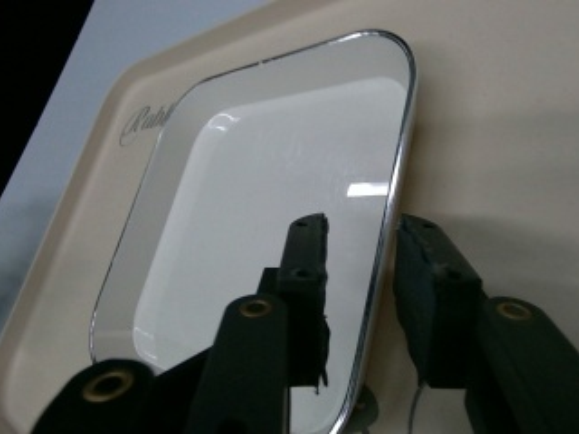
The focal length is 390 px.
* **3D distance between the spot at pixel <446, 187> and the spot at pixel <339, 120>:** 0.060 m
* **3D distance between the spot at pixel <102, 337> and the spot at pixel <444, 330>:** 0.192 m
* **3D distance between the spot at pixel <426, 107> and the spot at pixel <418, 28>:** 0.039 m
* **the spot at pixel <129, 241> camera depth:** 0.224 m
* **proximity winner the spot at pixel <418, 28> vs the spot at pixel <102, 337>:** The spot at pixel <418, 28>
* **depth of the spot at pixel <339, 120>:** 0.166 m
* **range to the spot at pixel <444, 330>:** 0.068 m
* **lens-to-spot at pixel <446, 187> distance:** 0.124 m
